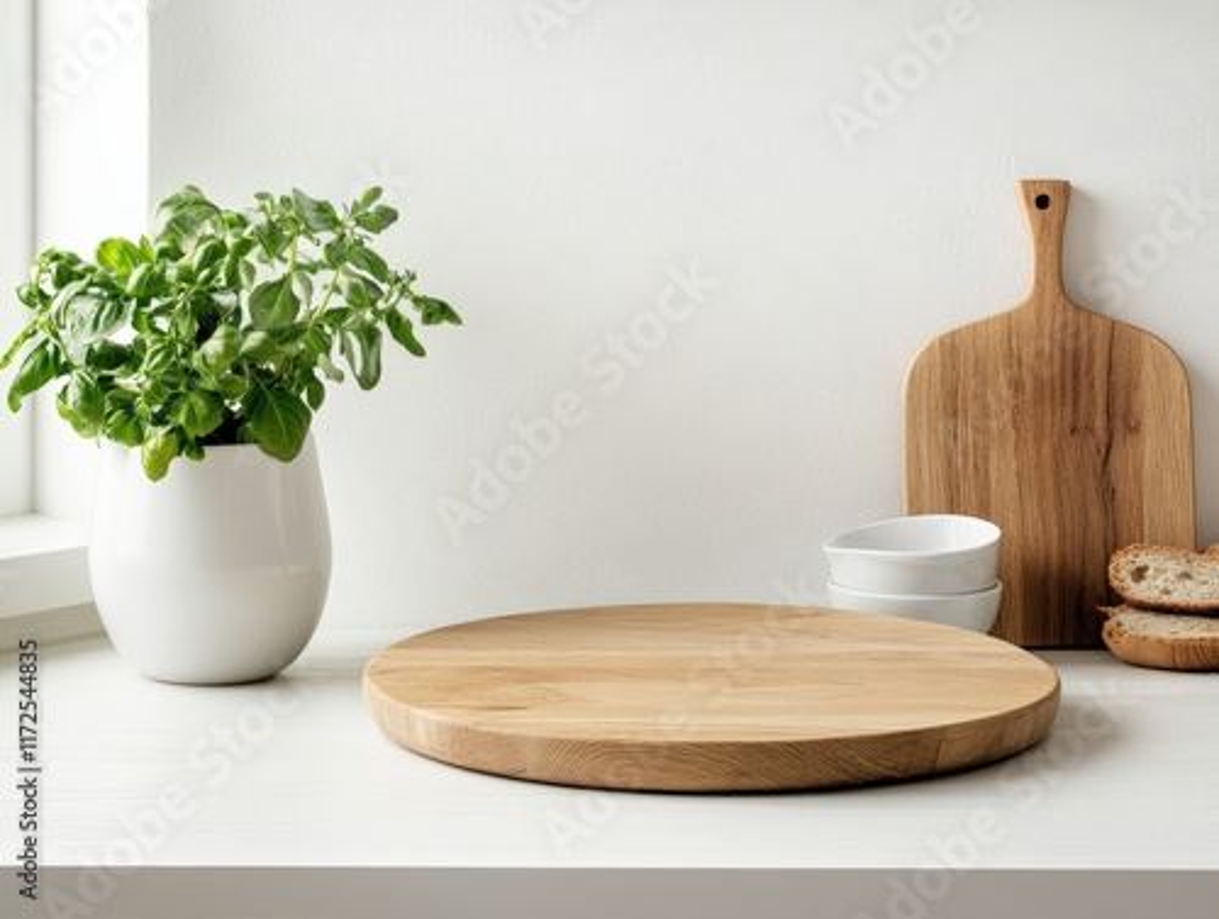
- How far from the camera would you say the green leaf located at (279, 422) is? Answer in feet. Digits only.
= 4.8
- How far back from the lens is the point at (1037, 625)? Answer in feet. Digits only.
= 5.3
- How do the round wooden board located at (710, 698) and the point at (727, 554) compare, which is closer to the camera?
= round wooden board located at (710, 698)
